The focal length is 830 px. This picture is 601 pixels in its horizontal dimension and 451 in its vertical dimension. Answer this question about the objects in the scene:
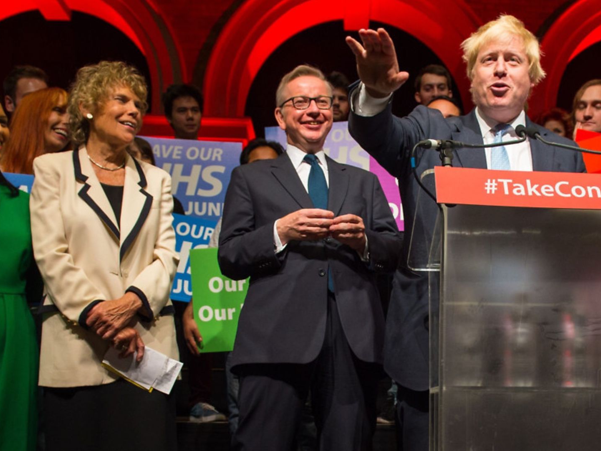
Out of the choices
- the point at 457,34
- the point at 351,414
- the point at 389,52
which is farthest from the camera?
the point at 457,34

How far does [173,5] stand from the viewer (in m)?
7.51

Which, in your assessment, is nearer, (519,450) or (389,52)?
(519,450)

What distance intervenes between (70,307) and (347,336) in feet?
2.92

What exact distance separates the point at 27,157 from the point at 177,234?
911 mm

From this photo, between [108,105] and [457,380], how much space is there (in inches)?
71.1

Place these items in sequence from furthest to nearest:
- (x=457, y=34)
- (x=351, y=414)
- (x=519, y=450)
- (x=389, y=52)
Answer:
(x=457, y=34)
(x=351, y=414)
(x=389, y=52)
(x=519, y=450)

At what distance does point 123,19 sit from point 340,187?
508cm

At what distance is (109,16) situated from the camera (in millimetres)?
7730

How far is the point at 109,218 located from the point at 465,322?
1.50 m

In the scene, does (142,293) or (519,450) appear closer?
(519,450)

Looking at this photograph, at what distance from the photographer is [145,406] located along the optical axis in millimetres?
2758

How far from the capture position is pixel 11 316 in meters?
2.77

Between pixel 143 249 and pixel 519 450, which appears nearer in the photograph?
pixel 519 450

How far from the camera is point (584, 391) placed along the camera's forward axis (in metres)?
1.73

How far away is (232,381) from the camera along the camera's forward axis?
382cm

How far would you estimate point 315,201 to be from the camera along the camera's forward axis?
2845 mm

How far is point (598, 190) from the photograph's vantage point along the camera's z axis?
172 centimetres

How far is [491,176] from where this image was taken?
169 centimetres

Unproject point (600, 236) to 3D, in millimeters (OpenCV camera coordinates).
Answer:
(643, 23, 1769)

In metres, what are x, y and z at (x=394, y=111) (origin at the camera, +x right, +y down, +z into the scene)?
(0.91, -1.10, 8.00)

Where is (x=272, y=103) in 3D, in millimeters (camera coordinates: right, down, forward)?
(-273, -1186, 8103)

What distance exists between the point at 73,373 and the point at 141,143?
210 cm
